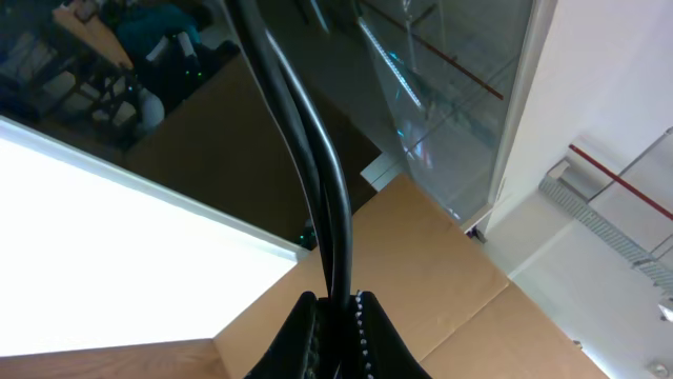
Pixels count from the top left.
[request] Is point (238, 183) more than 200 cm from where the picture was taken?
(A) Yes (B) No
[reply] B
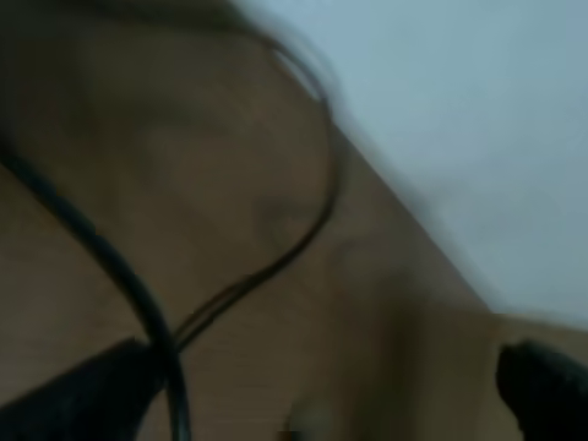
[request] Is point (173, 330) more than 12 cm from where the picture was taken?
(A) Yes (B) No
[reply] A
